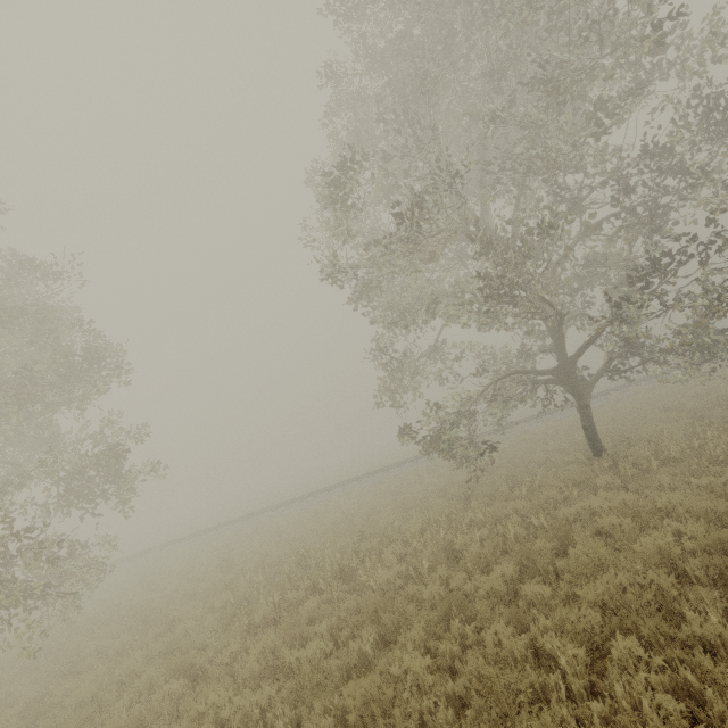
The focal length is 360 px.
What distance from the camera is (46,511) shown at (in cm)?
1177

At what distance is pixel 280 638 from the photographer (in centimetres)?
730

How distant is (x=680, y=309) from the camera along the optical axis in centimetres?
939

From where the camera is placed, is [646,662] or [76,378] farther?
[76,378]

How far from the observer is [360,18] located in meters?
10.2

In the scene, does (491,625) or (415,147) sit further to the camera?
(415,147)

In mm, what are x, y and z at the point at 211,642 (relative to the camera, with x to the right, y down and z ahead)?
(-3770, 6853, 8969)

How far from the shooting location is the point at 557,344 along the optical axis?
516 inches

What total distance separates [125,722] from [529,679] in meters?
6.99

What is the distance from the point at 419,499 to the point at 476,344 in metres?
7.62

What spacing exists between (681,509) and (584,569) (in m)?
2.89

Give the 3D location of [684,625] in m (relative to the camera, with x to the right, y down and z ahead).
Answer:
(4.04, 3.29, 4.59)

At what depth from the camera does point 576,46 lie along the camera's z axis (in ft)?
30.0

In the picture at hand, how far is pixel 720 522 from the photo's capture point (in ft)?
21.4

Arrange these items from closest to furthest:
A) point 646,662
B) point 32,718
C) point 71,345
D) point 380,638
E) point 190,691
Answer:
point 646,662 < point 380,638 < point 190,691 < point 32,718 < point 71,345

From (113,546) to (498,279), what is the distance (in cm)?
1785

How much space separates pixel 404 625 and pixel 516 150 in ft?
38.6

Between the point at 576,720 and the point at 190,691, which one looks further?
the point at 190,691

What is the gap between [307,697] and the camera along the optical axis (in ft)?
18.4

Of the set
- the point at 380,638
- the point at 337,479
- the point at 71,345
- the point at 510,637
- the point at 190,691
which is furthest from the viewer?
the point at 337,479

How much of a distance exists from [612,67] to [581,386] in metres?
9.31

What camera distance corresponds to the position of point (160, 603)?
1339cm

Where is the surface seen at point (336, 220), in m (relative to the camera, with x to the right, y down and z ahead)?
(-0.80, -4.12, 10.43)
